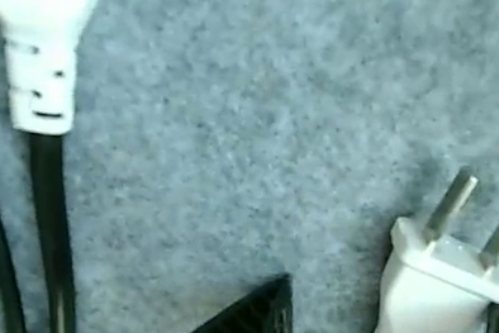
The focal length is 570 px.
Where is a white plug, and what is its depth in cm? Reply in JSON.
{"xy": [442, 282], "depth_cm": 10.8}
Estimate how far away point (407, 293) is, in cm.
10.9
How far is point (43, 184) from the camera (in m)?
0.10
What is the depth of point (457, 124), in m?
0.11
